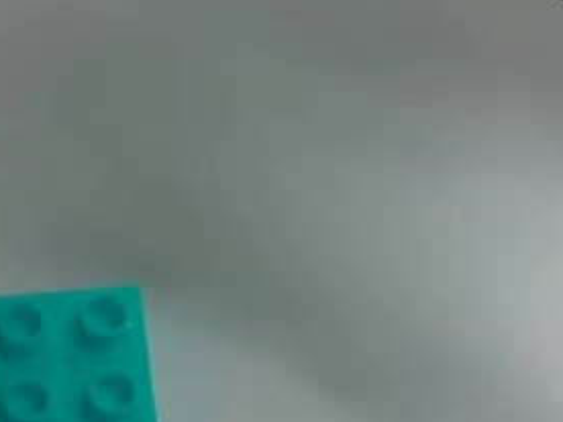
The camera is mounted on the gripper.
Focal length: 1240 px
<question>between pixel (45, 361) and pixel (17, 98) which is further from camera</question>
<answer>Pixel (17, 98)</answer>
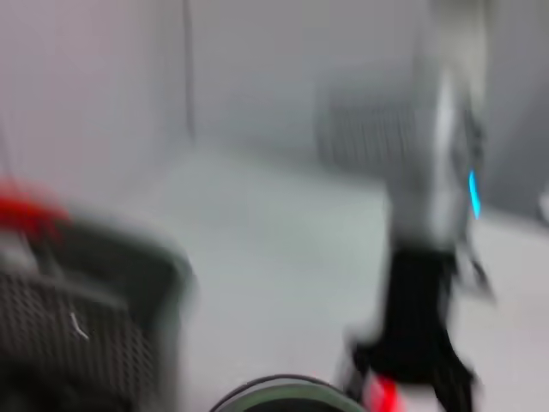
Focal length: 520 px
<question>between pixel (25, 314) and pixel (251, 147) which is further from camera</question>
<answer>Pixel (251, 147)</answer>
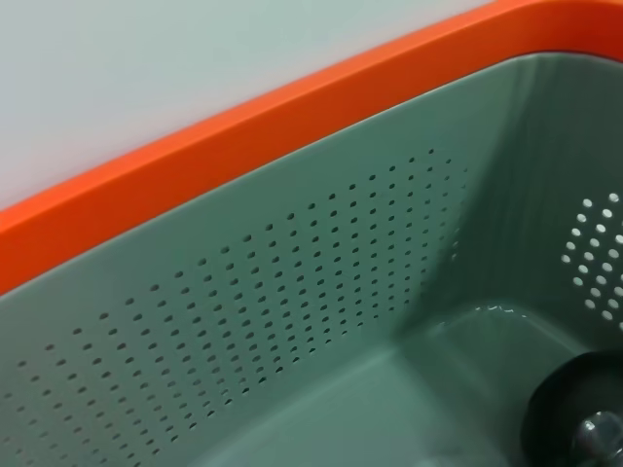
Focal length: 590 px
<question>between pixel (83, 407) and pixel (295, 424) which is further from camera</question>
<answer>Pixel (295, 424)</answer>
